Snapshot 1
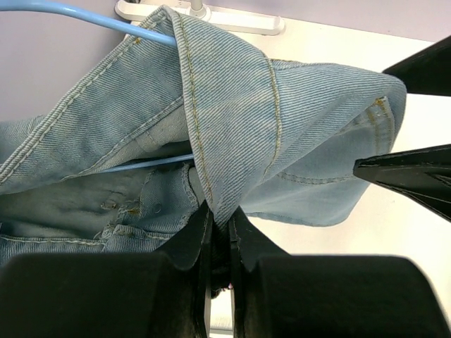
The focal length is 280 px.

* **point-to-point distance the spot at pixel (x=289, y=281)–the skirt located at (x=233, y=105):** 0.086 m
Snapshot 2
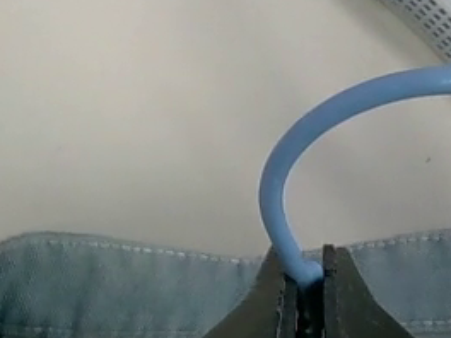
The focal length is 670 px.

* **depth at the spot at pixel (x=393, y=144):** 0.544 m
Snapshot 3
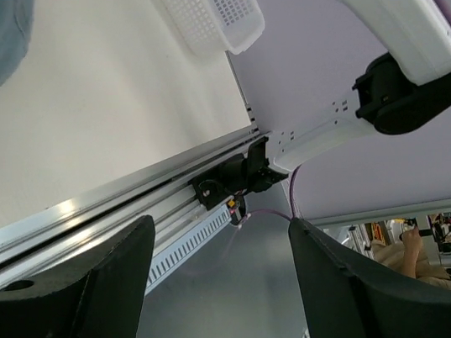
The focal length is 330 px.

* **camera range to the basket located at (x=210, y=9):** 0.624 m
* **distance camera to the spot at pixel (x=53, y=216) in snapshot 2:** 0.485 m
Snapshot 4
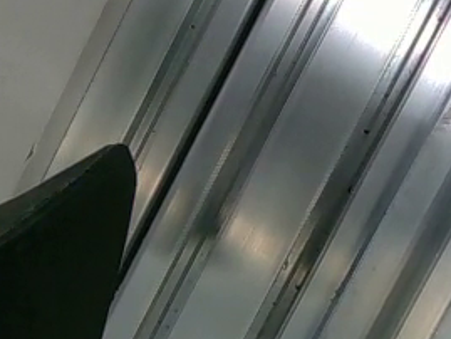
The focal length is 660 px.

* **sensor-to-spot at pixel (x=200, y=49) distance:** 0.194 m
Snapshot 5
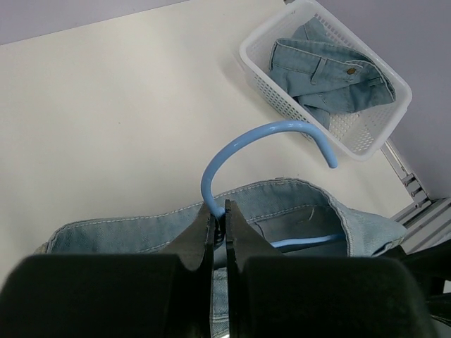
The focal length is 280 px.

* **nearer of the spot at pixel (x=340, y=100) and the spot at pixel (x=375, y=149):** the spot at pixel (x=375, y=149)
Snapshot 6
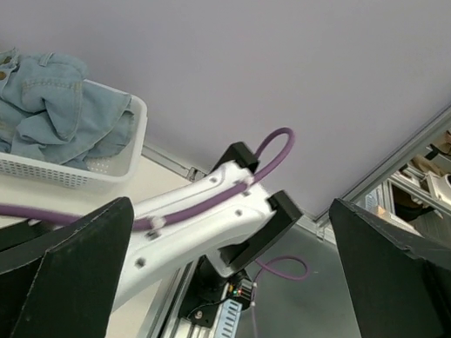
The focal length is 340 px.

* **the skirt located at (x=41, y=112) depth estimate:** 0.635 m
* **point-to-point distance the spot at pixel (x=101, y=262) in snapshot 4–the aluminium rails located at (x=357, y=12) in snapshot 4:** 0.100 m
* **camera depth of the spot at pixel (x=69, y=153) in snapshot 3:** 0.434 m
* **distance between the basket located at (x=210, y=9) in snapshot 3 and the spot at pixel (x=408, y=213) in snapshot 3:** 0.681 m
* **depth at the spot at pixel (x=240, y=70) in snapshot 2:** 0.536 m
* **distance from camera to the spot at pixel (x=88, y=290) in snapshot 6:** 0.106 m
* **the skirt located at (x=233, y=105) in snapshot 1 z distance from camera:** 0.113 m
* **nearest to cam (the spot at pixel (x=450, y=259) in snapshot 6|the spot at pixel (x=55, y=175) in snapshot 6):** the spot at pixel (x=450, y=259) in snapshot 6
